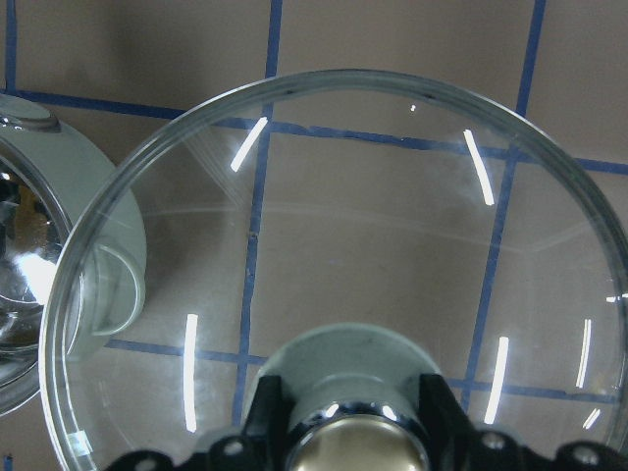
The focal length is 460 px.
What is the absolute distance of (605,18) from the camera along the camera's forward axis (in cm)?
40.9

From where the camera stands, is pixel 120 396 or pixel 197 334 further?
pixel 197 334

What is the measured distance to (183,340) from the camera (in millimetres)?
468

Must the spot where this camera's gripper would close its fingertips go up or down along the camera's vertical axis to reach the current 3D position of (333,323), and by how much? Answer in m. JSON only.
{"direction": "down", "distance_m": 0.032}

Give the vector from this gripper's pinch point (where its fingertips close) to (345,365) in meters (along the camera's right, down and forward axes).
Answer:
(-0.002, -0.016, -0.013)

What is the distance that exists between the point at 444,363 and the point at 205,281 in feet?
0.852

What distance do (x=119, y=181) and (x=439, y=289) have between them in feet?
1.164

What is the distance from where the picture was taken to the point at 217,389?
0.477 meters

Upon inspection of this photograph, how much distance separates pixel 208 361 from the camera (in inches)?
18.62

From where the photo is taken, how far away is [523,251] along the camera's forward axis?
44.9cm

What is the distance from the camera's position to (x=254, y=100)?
175 millimetres

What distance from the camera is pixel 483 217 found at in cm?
44.3

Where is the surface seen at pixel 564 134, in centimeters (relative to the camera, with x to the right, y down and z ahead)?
(23.4, -9.5, 42.9)

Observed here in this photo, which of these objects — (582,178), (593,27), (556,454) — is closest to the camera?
(556,454)

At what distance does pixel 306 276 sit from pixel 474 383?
0.209 m

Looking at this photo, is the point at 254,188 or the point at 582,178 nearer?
the point at 582,178

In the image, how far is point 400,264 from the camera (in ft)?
1.488

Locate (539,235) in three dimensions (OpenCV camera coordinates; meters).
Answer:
(0.217, -0.001, 0.444)

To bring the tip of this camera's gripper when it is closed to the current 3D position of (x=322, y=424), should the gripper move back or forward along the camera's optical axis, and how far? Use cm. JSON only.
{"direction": "back", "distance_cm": 3.4}

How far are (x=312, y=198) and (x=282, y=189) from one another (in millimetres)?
31

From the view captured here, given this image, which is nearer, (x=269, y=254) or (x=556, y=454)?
(x=556, y=454)

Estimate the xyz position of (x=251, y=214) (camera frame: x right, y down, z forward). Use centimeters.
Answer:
(-6.3, -2.1, 44.4)

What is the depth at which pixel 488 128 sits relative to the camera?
17.7cm

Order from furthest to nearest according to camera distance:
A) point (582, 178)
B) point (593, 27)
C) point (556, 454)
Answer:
point (593, 27) → point (582, 178) → point (556, 454)

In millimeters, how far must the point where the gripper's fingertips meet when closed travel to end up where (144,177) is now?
115

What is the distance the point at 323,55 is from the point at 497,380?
0.369 metres

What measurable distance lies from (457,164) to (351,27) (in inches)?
6.24
